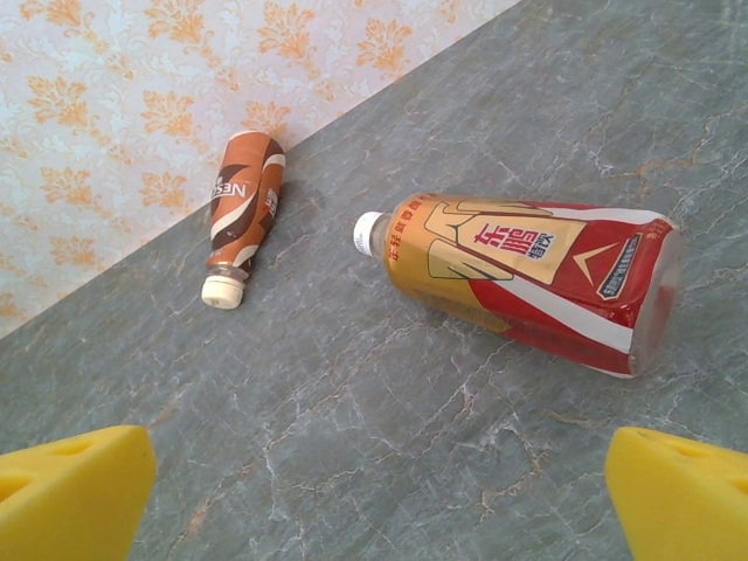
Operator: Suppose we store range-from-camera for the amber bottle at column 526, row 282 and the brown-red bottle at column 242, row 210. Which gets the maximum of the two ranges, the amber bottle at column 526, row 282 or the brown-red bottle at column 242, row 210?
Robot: the brown-red bottle
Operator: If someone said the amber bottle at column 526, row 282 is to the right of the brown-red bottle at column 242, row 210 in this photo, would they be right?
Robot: yes
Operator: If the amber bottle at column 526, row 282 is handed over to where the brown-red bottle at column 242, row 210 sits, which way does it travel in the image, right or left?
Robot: left
